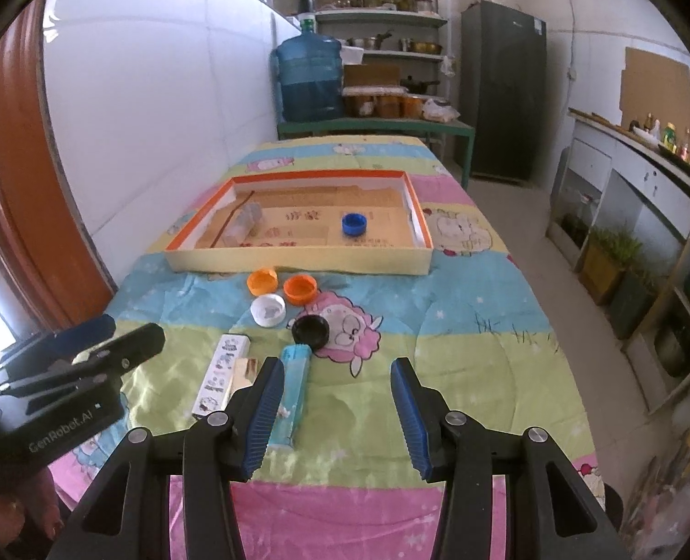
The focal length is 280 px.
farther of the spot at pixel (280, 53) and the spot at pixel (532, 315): The spot at pixel (280, 53).
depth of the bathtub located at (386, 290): Not found.
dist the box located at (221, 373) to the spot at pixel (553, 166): 247 centimeters.
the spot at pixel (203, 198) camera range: 48 centimeters.
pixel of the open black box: Not found.
